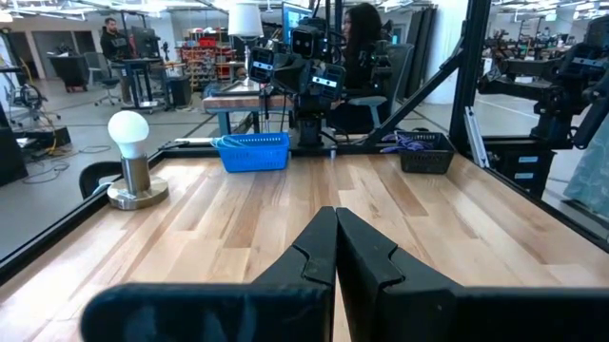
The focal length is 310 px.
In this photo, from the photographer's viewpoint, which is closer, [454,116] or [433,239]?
[433,239]

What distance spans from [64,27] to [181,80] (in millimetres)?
1805

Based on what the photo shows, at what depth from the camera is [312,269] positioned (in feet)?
0.211

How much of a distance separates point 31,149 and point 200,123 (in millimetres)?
1933

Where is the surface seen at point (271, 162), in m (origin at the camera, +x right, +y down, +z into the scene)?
(-0.076, -0.024, 0.676)

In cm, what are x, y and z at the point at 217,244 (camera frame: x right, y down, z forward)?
(-12.3, 9.8, 42.4)

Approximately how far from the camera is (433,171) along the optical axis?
63.1 centimetres

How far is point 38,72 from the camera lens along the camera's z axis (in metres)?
4.694

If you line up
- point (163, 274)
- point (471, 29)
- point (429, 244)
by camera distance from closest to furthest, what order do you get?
point (163, 274) → point (429, 244) → point (471, 29)

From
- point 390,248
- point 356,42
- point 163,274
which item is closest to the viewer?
point 390,248

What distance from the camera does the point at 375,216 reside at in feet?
1.587

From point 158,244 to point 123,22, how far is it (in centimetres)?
536.9

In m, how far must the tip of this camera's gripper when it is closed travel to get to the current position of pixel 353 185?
0.492

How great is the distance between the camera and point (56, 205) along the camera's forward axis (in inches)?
94.80

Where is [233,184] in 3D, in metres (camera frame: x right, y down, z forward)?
(-0.146, 0.022, 0.617)

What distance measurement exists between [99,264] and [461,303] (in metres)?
0.461

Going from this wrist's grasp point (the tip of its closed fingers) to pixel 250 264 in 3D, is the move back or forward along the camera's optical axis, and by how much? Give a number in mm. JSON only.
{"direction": "forward", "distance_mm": 273}

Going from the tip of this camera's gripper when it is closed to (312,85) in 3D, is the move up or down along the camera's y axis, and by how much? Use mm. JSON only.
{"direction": "up", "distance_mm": 185}

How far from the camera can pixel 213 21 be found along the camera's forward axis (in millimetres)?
5083

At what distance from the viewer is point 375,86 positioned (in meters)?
1.897

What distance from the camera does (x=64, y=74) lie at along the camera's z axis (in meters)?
4.843

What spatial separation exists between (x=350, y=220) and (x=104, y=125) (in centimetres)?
550.0

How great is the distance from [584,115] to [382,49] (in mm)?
1297

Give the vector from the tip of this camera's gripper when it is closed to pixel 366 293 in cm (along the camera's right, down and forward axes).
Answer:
(0.3, 0.8, -4.1)

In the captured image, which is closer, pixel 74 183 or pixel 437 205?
pixel 437 205

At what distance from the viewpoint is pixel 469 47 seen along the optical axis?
684 millimetres

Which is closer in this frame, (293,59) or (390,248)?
(390,248)
